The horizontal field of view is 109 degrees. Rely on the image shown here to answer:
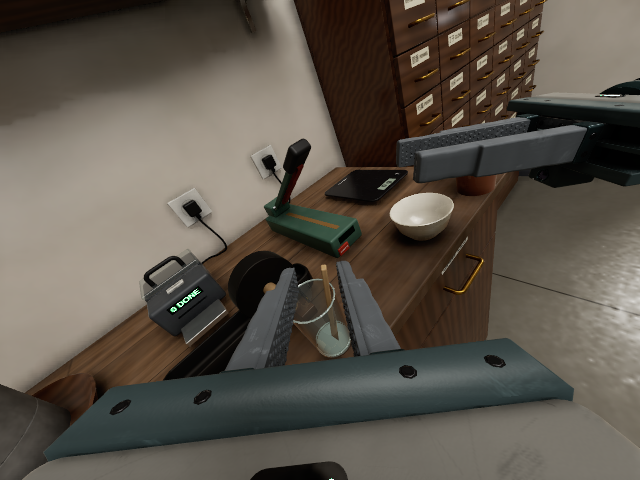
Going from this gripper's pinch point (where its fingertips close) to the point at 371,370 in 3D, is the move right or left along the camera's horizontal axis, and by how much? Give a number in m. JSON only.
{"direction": "right", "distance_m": 0.017}

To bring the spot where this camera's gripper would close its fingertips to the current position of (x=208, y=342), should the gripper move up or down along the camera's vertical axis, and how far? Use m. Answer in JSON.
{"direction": "down", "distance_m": 0.135}

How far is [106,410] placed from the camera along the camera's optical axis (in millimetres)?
65

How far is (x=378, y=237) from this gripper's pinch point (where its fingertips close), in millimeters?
327

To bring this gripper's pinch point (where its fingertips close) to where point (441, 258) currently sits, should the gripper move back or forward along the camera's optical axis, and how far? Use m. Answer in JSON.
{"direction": "forward", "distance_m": 0.191}

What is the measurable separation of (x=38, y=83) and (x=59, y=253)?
1.139 ft

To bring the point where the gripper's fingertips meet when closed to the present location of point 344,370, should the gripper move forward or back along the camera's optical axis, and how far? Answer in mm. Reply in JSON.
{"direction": "back", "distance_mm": 138}

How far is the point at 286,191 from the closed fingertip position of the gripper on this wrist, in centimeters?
38.4

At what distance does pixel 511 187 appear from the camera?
1.71 m

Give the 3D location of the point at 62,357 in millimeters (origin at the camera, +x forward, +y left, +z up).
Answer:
(563, 635, -290)

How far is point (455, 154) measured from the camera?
176mm

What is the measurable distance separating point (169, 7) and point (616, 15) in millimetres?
1995

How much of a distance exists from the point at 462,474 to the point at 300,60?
97.8cm

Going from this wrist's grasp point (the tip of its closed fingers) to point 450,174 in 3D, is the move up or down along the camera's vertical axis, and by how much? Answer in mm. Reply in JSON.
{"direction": "up", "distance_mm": 86}

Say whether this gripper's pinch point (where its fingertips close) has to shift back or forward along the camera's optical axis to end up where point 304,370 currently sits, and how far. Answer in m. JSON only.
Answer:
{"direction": "back", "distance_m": 0.136}

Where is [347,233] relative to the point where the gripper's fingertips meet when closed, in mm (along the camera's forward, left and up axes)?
(285, -62, 47)

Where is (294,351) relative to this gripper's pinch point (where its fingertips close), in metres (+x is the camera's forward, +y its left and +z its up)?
(0.154, 0.038, -0.142)

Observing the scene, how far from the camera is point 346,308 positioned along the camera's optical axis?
126 millimetres

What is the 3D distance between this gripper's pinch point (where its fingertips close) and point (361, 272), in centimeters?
25.0

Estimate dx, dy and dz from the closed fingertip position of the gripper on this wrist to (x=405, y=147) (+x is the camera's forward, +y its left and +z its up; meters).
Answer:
(0.010, -0.083, 0.121)
